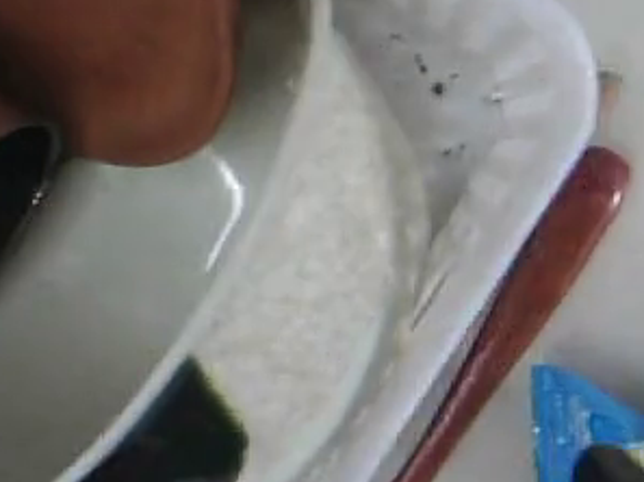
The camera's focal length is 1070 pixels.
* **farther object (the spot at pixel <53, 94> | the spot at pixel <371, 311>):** the spot at pixel <53, 94>
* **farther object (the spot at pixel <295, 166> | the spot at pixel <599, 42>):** the spot at pixel <599, 42>
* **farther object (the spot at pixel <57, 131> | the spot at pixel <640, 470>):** the spot at pixel <57, 131>
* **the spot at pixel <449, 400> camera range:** 26.4 centimetres
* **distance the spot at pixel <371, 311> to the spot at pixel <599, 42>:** 11.5 centimetres
